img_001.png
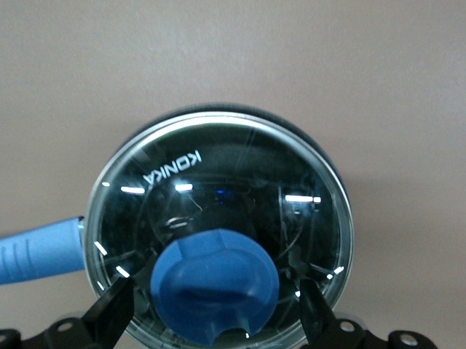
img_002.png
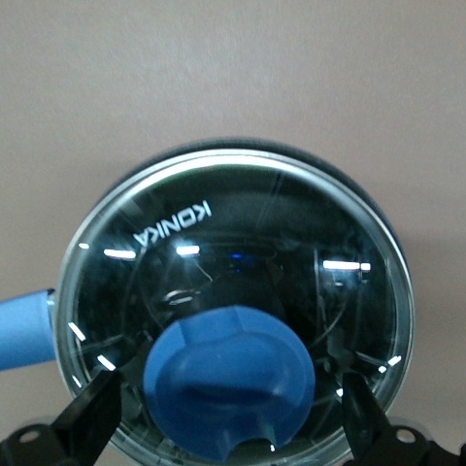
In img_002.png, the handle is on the left.
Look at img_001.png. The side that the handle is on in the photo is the left.
